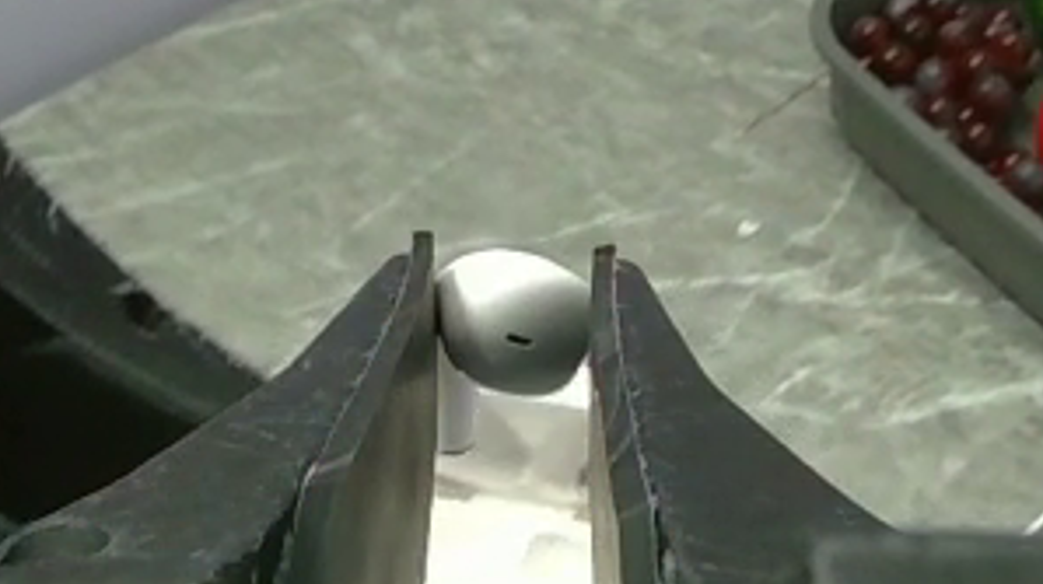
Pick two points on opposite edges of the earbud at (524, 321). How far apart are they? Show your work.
True span ≈ 1.3 cm
Endpoints: (439, 321), (586, 321)
Span in pixels = 586 - 439 = 147 px
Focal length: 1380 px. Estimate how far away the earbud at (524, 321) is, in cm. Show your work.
Distance from the camera = focal length · true span / span in pixels = 1380 · 1.3 / 147 = 12.2 cm
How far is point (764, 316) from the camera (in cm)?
59.5
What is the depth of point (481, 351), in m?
0.113
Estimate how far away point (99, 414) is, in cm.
19.5
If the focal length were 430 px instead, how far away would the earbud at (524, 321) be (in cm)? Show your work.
Distance from the camera = focal length · true span / span in pixels = 430 · 1.3 / 147 = 3.8 cm
